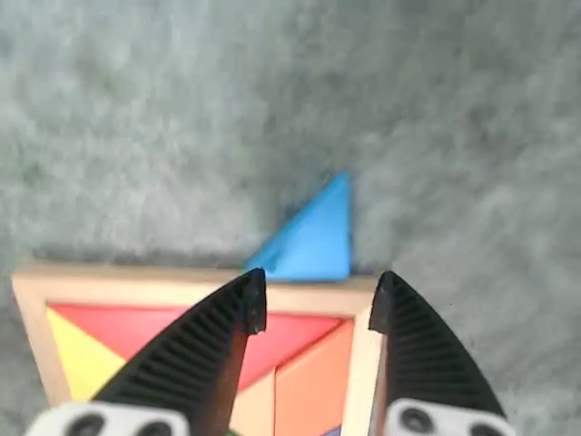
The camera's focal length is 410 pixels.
For this image, determine the depth of the blue triangle @ x=313, y=241. Measure in cm. Return JSON.
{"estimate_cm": 12.6}

Work out how far point x=18, y=193 is from the camera's viewpoint. Measure in cm. Return JSON.
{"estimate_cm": 13.2}

From the viewpoint of this shot, is point x=94, y=300 under 6 cm away? Return JSON.
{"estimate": false}

please estimate depth for point x=58, y=272
Measure in cm. Return JSON.
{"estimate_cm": 13.7}

What's the 3D distance point x=499, y=325 to the blue triangle @ x=313, y=241, in cm? Return JSON.
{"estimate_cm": 7.6}

Under 8 cm from the camera, point x=68, y=82? Return JSON.
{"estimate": false}

